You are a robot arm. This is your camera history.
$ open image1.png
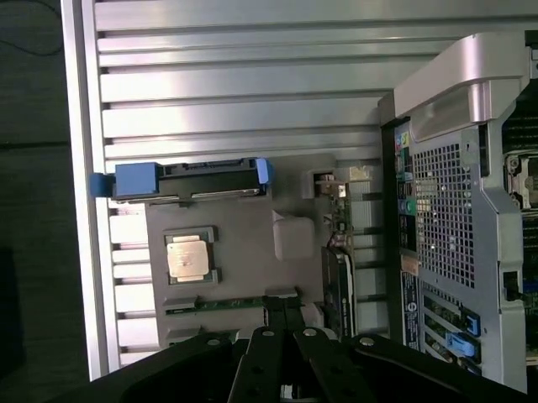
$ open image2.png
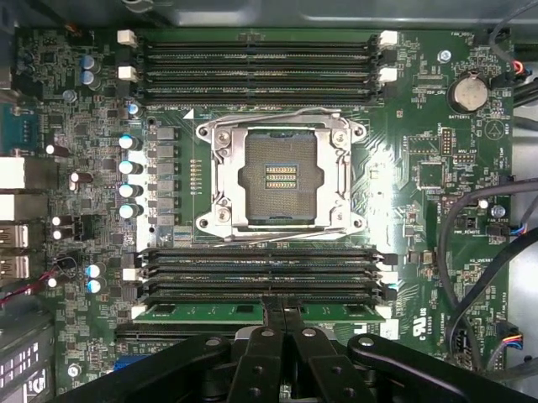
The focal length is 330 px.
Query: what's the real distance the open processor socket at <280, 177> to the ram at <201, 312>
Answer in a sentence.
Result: I'd say 9.2 cm.
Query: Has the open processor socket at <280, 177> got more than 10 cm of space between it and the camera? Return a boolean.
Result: true
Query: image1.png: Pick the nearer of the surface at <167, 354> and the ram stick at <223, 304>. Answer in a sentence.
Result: It's the surface at <167, 354>.
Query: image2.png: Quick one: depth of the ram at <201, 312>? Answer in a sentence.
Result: I'd say 19.2 cm.
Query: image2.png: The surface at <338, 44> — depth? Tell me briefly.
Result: 19.9 cm or so.
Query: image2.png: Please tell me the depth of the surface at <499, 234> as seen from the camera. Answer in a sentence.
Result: Its depth is about 19.7 cm.
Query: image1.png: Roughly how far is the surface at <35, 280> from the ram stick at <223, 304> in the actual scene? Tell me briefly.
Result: approx 119.0 cm
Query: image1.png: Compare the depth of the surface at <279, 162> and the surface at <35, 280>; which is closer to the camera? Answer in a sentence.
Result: The surface at <279, 162> is the nearer one.
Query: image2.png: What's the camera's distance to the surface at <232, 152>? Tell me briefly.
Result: 19.7 cm.
